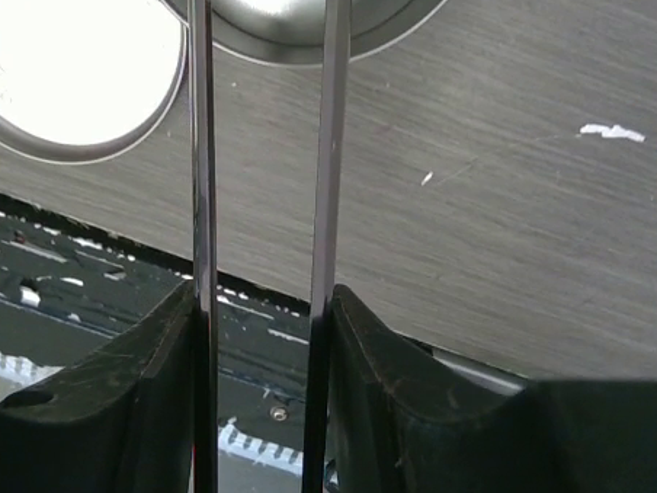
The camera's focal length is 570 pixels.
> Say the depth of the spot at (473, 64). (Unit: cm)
27.8 cm.
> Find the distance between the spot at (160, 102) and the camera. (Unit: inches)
11.2 in.
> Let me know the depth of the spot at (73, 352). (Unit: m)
0.360 m.
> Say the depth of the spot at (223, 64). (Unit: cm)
27.9 cm.
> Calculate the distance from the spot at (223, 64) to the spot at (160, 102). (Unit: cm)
3.8 cm.
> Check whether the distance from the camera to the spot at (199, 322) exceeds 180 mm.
No.
